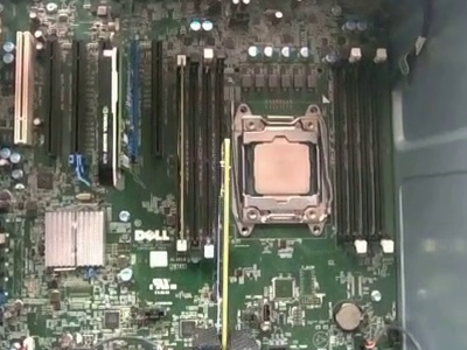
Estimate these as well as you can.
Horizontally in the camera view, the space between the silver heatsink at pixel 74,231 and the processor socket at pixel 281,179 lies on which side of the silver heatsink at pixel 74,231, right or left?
Right

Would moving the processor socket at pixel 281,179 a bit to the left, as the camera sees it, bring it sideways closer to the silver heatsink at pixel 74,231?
Yes

